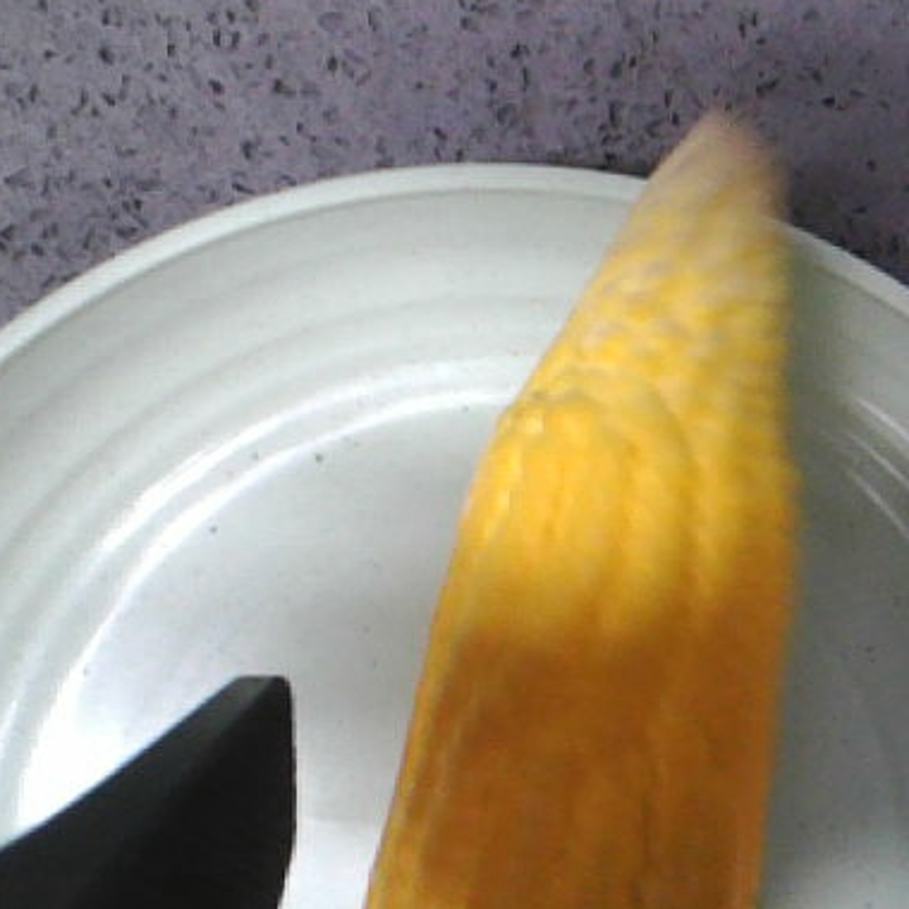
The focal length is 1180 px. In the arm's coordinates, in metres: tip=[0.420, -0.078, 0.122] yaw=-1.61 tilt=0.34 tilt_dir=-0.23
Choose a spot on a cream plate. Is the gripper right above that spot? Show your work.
Cream plate: at (187, 484)
Going straight down, the gripper lands at: (615, 739)
Error right in the picture ≈ -0.059 m
Error up in the picture ≈ 0.025 m
Picture right, in the arm's axes = (cos(yaw), sin(yaw)) = (cos(-1.61), sin(-1.61)) = (-0.039, -0.999)
Picture up, in the arm's axes = (-sin(yaw), cos(yaw)) = (0.999, -0.039)
Move = error right × picture right + error up × picture up = -0.059 × (-0.039, -0.999) + 0.025 × (0.999, -0.039) = (0.027, 0.058) m
Target = tip + move = (0.420, -0.078) + (0.027, 0.058) = (0.447, -0.020) m
Distance to move = √(0.027² + 0.058²) = 0.064 m
Lined up (within 0.02 m)? 0.064 ≥ 0.02, so no
